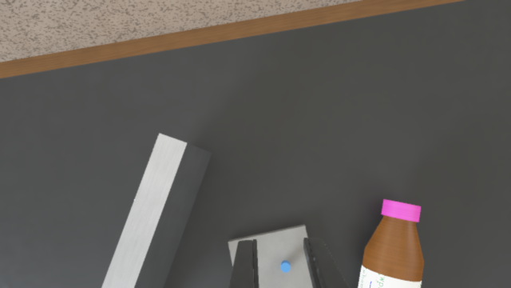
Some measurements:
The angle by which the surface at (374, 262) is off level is 51 degrees.
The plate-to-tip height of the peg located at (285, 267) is 0.4 inches.
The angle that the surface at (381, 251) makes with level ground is 46 degrees.
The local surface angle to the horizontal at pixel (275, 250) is 0 degrees.
